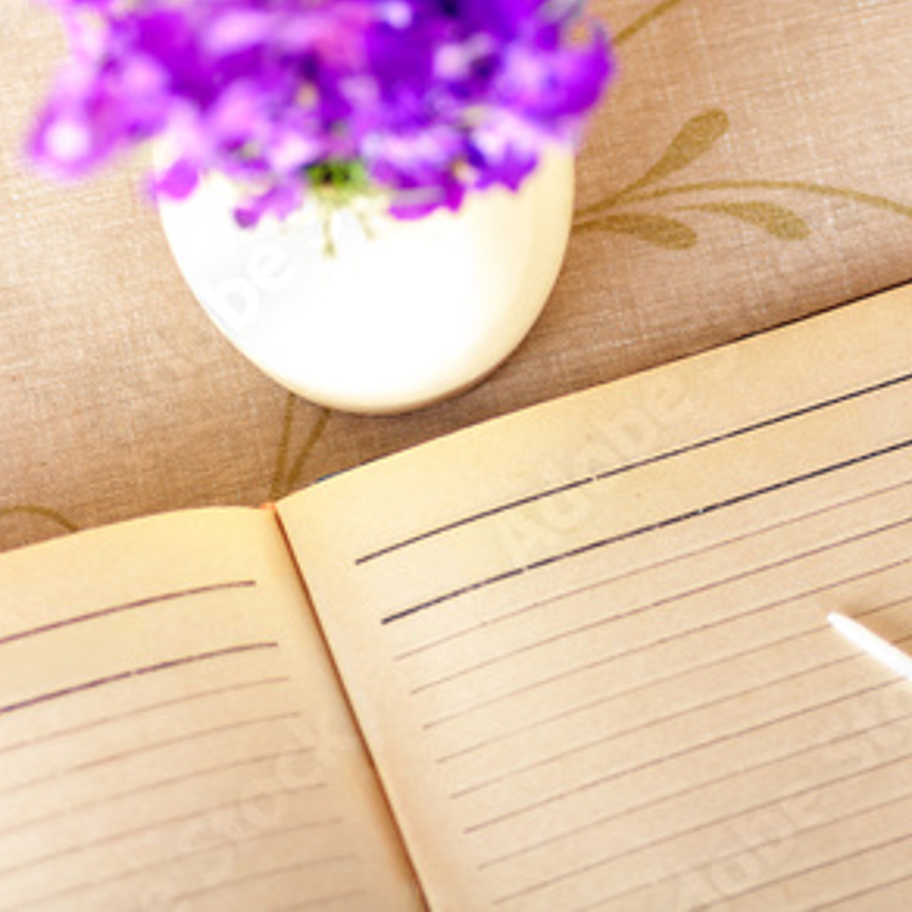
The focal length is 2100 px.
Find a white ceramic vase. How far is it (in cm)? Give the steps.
Pixel: (379, 288)
Edges: (198, 301), (554, 279)
Apparent span = √((554 - 198)² + (301 - 279)²) = 357 px
Physical span ≈ 6.0 cm
Distance from the camera = focal length × physical span / apparent span = 2100 × 6.0 / 357 = 35.3 cm
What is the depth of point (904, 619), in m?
0.386
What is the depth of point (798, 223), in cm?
40.8
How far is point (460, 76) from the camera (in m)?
0.282
